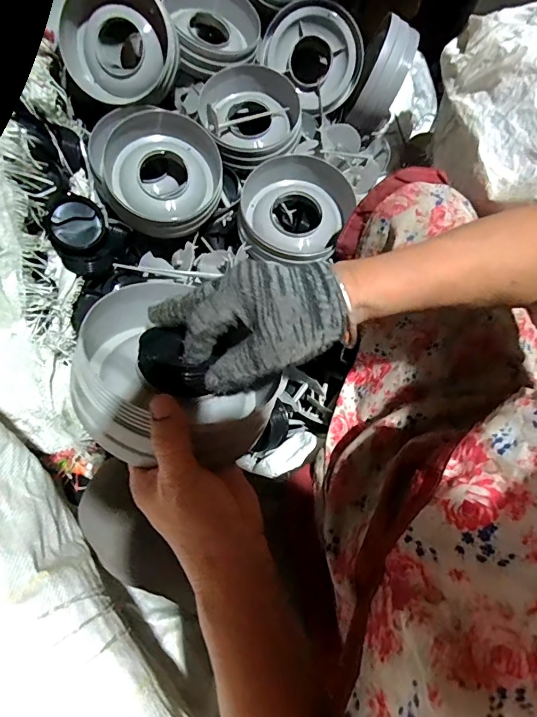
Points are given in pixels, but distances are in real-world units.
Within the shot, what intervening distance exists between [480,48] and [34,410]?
2.139 feet

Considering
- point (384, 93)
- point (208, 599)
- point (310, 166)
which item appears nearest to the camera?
point (208, 599)

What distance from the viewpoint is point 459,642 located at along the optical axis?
203 mm

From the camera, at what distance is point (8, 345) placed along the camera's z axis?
1.522 feet

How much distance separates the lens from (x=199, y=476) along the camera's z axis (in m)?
0.260

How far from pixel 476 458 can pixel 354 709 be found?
152mm

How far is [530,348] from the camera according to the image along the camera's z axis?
0.455 metres

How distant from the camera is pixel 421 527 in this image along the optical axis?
26.3 cm

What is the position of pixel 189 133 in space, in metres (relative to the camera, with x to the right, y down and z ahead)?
(-0.112, -0.318, 0.582)

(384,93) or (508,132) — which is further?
(384,93)

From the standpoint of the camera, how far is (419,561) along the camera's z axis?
253 mm

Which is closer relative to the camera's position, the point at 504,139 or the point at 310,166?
the point at 504,139

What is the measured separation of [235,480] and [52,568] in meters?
0.152

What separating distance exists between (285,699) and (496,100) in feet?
1.987

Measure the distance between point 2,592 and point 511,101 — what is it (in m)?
0.651

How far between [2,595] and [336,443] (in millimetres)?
327

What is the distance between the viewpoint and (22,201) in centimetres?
44.9

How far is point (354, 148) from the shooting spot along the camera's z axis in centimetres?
67.3

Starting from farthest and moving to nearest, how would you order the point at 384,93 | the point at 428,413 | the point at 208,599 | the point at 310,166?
the point at 384,93 > the point at 310,166 > the point at 428,413 > the point at 208,599

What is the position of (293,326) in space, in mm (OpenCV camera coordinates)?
(16, -21, 274)

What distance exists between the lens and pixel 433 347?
1.534 ft

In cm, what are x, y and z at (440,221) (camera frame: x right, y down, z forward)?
(18.4, -14.8, 45.6)

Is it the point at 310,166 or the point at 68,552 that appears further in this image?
the point at 310,166
